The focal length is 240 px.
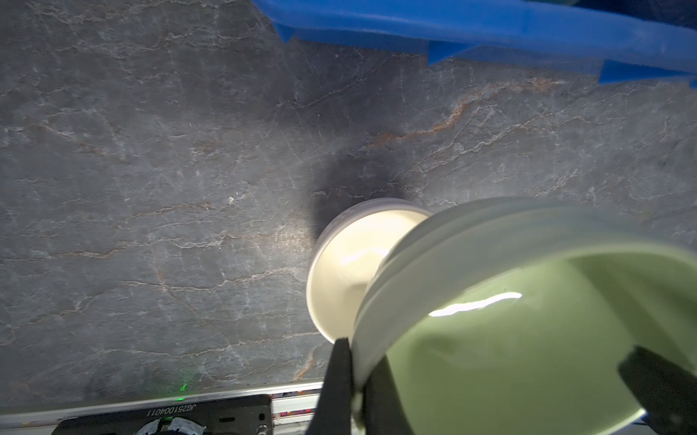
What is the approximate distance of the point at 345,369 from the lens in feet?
0.247

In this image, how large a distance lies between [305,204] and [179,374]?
0.689 ft

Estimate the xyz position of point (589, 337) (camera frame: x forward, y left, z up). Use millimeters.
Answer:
(106, -102, -50)

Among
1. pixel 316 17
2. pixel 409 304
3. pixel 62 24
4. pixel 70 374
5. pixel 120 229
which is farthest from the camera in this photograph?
pixel 70 374

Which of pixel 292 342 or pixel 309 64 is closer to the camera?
pixel 309 64

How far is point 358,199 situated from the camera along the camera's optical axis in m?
0.213

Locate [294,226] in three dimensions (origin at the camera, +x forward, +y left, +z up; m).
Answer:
(0.211, 0.050, -0.010)

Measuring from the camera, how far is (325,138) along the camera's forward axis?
0.192 m

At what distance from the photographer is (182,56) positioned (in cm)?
16.0

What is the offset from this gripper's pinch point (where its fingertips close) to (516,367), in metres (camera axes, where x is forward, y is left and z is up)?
(0.025, -0.080, -0.019)

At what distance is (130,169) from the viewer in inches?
6.96

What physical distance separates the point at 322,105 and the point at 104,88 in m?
0.141

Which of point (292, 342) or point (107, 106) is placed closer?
point (107, 106)

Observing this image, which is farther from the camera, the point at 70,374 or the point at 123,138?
the point at 70,374

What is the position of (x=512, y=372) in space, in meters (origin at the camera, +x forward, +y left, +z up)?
(0.119, -0.078, -0.072)

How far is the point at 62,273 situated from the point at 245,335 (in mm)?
150

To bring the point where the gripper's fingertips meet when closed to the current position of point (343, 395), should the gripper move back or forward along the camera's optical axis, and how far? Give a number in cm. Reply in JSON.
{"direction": "back", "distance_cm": 2.8}

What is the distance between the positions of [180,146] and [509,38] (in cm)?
20.5

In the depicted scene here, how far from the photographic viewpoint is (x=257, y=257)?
21.5 centimetres

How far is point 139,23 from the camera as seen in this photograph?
15.1cm

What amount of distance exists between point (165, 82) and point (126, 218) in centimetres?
10.1

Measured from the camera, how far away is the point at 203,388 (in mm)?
258

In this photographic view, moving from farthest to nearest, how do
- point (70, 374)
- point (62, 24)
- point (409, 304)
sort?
point (70, 374) → point (62, 24) → point (409, 304)

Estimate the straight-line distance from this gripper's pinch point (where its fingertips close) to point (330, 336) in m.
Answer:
0.093

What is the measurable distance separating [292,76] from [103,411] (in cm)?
36.8

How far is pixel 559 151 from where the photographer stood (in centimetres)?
23.0

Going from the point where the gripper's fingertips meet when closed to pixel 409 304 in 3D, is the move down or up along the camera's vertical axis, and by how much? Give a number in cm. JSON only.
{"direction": "up", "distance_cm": 2.9}
